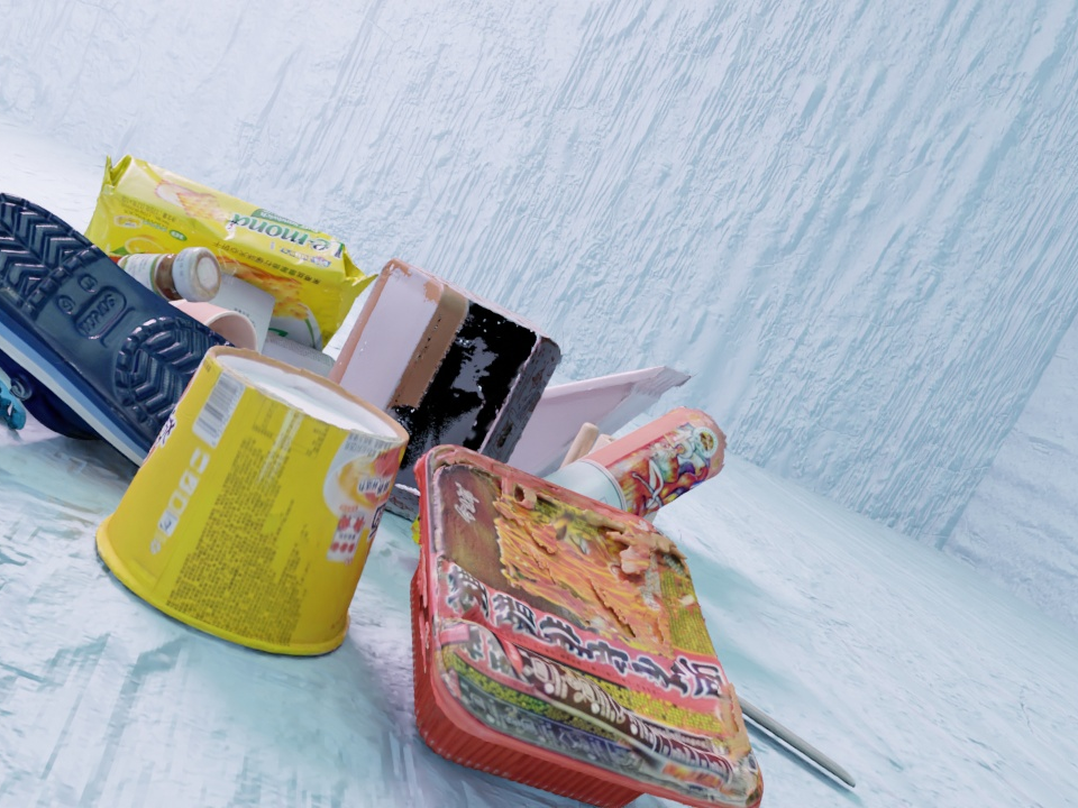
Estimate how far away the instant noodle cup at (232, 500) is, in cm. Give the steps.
Opposite edges: (303, 369), (204, 632)
Actual size ≈ 14.1 cm
Apparent size = √((303 − 204)² + (632 − 369)²) = 281 px
Focal length ≈ 1030 px
Distance = focal length × actual size ÷ apparent size = 1030 × 14.1 ÷ 281 = 51.7 cm
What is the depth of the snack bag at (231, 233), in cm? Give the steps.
Opposite edges: (101, 190), (352, 307)
Actual size ≈ 24.0 cm
Apparent size = √((352 − 101)² + (307 − 190)²) = 277 px
Distance = focal length × actual size ÷ apparent size = 1030 × 24.0 ÷ 277 = 89.2 cm
